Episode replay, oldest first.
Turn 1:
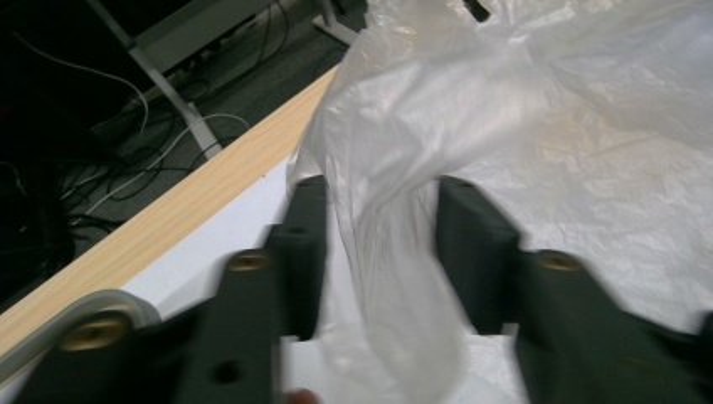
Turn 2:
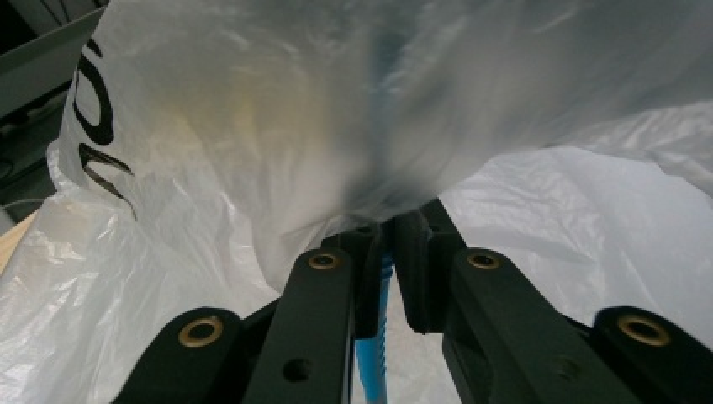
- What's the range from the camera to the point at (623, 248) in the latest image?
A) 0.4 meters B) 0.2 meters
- B
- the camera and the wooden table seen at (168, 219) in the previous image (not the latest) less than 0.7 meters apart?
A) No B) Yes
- B
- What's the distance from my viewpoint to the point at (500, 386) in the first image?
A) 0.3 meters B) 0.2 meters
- B
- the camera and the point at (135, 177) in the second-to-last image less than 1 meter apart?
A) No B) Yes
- A
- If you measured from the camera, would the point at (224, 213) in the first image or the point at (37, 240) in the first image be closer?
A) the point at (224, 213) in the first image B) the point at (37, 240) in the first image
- A
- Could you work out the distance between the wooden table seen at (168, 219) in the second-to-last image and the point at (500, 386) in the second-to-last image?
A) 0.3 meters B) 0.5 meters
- A
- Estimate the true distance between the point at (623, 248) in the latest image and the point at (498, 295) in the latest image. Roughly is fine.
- 0.2 meters
